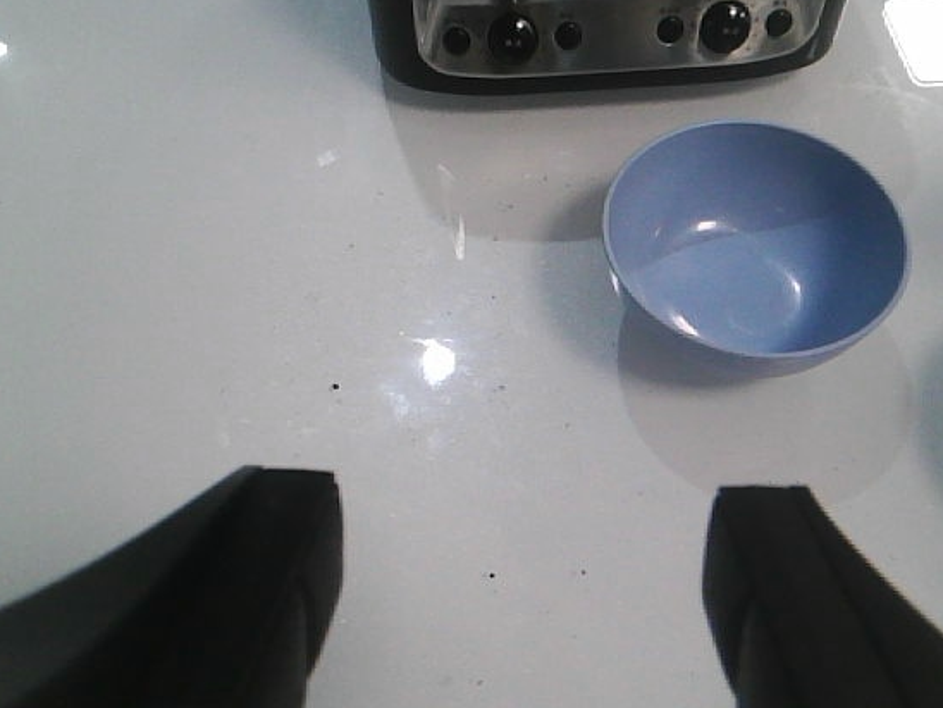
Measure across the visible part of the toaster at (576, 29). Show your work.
Physical span: about 25.2 cm
Opposite edges: (374, 29), (835, 29)
Span in the image = 835 - 374 = 461 px
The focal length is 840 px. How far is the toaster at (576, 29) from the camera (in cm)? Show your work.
Depth = focal length * physical span / span in the image = 840 * 25.2 / 461 = 45.9 cm
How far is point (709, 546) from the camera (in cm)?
11.0
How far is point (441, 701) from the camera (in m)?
0.323
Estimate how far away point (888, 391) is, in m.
0.394
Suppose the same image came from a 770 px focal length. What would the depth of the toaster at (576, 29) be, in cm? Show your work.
Depth = focal length * physical span / span in the image = 770 * 25.2 / 461 = 42.1 cm
